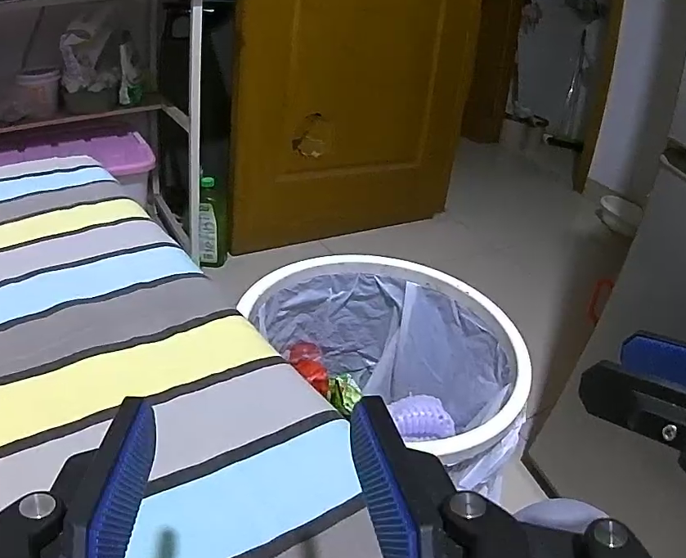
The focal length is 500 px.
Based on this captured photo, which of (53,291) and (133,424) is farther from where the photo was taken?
(53,291)

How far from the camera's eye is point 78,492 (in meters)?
0.07

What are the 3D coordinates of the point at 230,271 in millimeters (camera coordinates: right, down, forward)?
(-297, -20, 1306)

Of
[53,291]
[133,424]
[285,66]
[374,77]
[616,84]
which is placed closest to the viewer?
[133,424]

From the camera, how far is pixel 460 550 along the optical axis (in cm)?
7.3

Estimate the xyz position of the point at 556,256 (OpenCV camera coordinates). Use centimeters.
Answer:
(78.6, -7.9, 172.6)

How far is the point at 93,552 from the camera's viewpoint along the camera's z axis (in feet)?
0.21

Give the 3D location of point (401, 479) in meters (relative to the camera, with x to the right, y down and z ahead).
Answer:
(0.012, 0.038, 0.090)

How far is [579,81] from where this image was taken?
10.903 ft

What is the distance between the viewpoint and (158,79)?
1261mm

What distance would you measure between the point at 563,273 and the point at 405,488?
5.623 feet

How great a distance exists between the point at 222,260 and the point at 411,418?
998mm

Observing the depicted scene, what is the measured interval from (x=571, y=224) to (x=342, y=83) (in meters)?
1.28

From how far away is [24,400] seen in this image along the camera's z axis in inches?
8.85

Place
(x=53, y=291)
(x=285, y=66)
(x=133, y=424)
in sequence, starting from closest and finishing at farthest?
(x=133, y=424) < (x=53, y=291) < (x=285, y=66)

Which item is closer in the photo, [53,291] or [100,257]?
[53,291]

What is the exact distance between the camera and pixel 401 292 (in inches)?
19.75

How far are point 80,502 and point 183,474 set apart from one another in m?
0.15

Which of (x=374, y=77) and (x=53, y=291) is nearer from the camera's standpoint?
(x=53, y=291)

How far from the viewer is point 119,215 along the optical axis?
0.41m

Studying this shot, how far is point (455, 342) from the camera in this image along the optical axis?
0.48m

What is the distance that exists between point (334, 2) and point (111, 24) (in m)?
0.57

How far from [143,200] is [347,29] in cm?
68.4
